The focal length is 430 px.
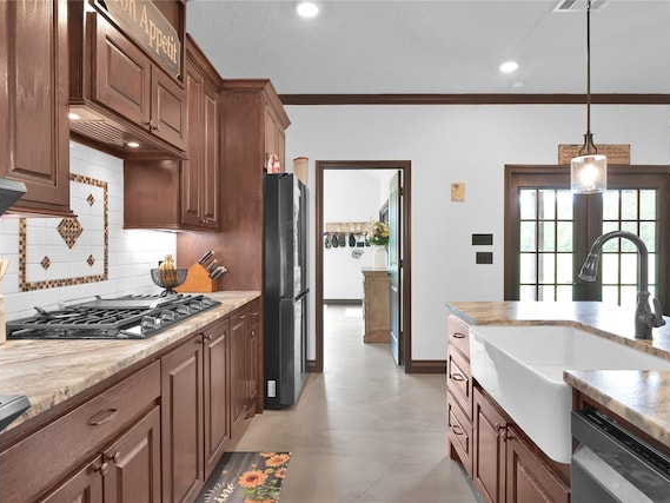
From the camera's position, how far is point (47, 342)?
1519 mm

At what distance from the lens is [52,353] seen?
4.39 ft

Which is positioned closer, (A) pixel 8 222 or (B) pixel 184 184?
(A) pixel 8 222

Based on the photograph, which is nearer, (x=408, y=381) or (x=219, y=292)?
(x=219, y=292)

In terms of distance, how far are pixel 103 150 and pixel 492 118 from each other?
350 cm

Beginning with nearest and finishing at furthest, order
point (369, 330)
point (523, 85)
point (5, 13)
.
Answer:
point (5, 13) → point (523, 85) → point (369, 330)

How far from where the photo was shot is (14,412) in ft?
2.47

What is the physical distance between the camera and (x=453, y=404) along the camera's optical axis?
239cm

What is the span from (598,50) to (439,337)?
2799 millimetres

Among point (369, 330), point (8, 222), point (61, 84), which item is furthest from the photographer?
point (369, 330)

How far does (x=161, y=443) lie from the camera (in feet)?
5.29

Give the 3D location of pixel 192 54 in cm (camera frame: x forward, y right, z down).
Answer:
(268, -87, -120)

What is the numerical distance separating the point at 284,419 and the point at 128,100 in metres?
2.30

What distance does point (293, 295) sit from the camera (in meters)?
3.34

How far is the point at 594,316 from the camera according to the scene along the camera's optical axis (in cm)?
204

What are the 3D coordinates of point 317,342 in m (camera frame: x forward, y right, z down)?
(4.33, -0.17, 0.90)

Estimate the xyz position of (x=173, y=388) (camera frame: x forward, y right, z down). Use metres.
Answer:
(1.72, -0.63, 0.54)

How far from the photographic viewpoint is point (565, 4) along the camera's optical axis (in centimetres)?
266

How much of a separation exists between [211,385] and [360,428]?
1.25 m

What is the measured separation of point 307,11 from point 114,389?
2.50 m

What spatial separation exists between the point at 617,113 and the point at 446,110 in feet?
5.62

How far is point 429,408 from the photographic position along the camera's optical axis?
335cm

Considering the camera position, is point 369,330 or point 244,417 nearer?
point 244,417
